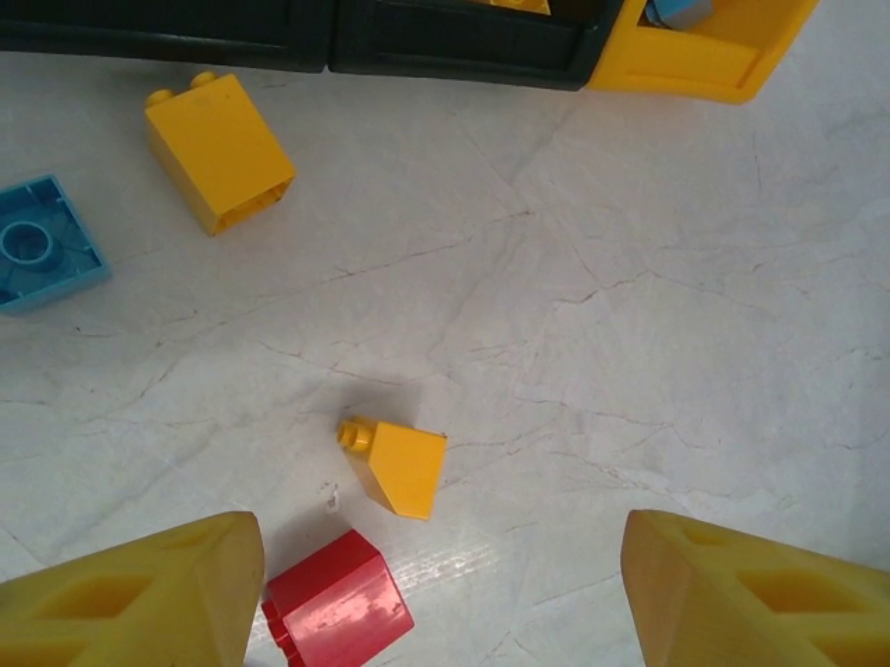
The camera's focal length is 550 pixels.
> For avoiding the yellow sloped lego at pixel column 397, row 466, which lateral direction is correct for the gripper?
right
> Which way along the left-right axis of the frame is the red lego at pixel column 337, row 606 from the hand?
left
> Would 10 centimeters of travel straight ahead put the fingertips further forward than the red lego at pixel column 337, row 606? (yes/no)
yes
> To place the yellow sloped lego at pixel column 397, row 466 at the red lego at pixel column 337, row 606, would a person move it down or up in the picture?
down
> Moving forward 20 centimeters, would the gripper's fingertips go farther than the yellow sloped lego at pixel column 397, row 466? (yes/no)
yes
